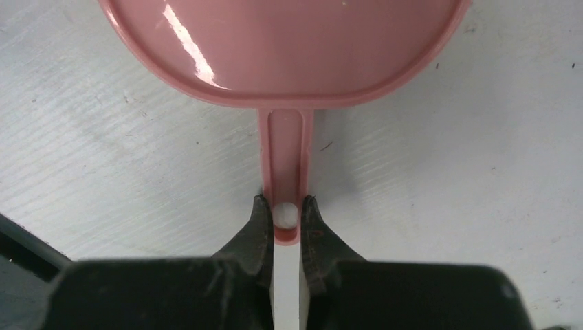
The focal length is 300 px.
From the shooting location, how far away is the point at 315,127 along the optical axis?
0.423ft

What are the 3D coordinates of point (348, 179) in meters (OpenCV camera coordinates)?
(0.028, 0.006, 0.145)

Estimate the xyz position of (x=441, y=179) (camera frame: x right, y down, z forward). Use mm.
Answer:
(73, 6, 146)

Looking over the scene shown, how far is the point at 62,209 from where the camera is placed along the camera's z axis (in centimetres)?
15.5

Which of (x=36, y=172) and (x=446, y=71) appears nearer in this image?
(x=446, y=71)

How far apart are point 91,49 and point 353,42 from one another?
0.096m

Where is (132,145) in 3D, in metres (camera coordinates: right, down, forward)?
(-0.072, -0.010, 0.133)

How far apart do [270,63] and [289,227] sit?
59mm

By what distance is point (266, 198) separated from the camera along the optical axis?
0.143 metres

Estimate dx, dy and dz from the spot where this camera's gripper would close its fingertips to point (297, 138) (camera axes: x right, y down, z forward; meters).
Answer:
(0.004, -0.031, -0.019)

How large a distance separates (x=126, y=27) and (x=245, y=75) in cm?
4.2

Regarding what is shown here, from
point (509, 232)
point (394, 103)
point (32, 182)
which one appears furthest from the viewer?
point (509, 232)

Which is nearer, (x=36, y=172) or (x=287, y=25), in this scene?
(x=287, y=25)

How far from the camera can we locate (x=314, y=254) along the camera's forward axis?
0.266 feet

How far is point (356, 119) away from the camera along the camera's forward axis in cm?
12.7

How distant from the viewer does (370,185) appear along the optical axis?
5.79 inches

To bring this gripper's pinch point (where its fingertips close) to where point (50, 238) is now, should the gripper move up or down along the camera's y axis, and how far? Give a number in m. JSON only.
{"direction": "down", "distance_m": 0.023}

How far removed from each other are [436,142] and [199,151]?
108 millimetres

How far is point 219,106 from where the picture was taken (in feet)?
0.404

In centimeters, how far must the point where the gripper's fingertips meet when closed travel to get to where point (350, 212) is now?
3.4

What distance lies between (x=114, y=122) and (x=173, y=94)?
31mm

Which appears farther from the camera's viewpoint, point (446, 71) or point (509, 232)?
point (509, 232)

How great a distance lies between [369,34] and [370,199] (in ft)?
0.265

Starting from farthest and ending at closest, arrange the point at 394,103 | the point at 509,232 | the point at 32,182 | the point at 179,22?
the point at 509,232 > the point at 32,182 > the point at 394,103 > the point at 179,22

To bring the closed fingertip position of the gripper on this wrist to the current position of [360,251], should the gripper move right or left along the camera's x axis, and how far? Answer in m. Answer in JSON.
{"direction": "right", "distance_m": 0.042}

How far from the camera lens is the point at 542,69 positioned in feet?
0.378

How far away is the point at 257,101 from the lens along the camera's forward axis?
11.3 cm
